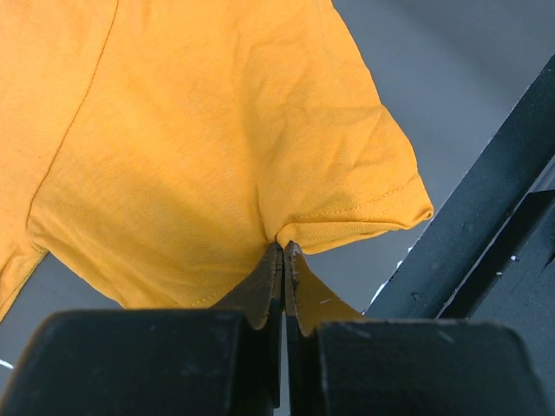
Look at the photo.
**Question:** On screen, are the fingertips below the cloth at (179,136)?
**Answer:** Yes.

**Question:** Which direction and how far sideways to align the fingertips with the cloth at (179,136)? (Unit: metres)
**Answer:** Close to 0.045 metres left.

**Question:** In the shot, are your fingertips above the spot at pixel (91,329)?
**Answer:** Yes.

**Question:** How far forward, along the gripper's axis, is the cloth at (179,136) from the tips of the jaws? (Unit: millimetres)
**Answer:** Approx. 36 millimetres.

